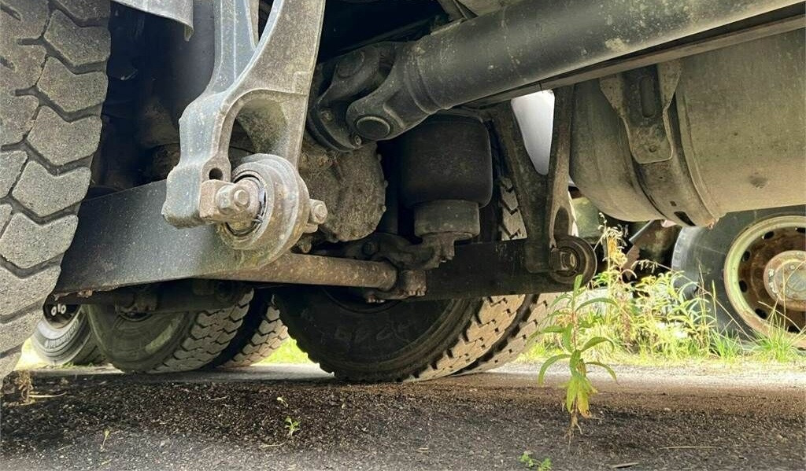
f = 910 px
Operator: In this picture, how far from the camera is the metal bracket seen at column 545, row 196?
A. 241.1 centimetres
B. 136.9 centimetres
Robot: A. 241.1 centimetres
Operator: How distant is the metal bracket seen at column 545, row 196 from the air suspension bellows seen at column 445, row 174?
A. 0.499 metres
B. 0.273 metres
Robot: B. 0.273 metres
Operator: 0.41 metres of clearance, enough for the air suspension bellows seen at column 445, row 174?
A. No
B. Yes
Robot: B. Yes
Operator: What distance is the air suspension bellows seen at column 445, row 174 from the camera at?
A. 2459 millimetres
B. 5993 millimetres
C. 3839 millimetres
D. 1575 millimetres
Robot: A. 2459 millimetres
